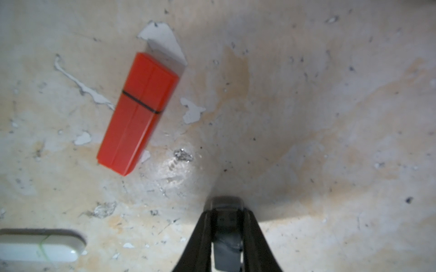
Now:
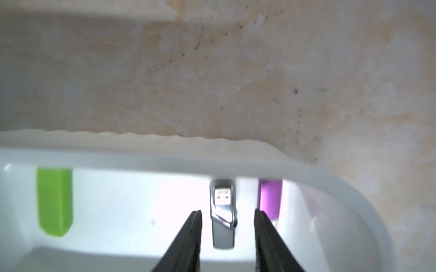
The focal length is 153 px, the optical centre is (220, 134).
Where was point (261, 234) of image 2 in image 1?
on the gripper
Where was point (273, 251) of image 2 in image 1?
on the gripper
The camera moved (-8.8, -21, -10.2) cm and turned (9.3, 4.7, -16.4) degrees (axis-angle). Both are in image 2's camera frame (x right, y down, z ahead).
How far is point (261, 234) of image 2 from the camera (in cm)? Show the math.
Match in image 1: it moves with the camera, so can't triangulate
Estimated depth ≈ 7.4 cm
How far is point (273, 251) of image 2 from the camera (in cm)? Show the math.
Match in image 1: it moves with the camera, so can't triangulate
Estimated depth ≈ 6.3 cm
